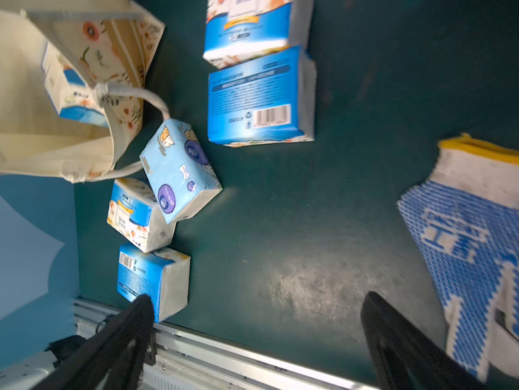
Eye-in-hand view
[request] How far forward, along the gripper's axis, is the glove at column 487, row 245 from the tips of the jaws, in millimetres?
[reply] Estimated 95 millimetres.
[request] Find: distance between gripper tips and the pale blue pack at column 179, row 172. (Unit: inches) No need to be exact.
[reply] Approximately 11 inches.
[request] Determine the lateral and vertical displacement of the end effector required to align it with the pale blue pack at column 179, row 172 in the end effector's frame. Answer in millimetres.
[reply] Move 119 millimetres to the left and 51 millimetres down.
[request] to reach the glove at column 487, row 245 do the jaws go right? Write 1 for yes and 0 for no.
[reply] 1
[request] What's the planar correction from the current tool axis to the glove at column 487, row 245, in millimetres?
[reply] In the gripper's own frame, pointing the fingers straight at the glove at column 487, row 245 calls for a shift of 214 millimetres to the right and 47 millimetres down.
